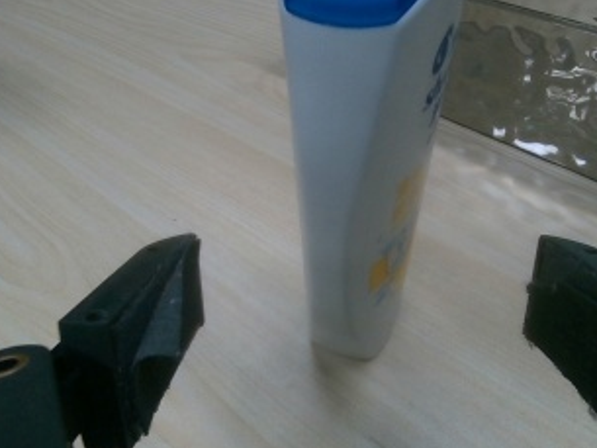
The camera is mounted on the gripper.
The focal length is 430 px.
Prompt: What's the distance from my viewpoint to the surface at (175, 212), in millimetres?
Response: 229mm

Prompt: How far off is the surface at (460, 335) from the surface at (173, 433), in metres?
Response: 0.116m

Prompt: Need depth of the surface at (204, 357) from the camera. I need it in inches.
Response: 6.8in

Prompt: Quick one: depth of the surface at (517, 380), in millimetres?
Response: 156mm

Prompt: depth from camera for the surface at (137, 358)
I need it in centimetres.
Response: 7.1cm

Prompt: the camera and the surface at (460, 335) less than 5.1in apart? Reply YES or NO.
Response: NO

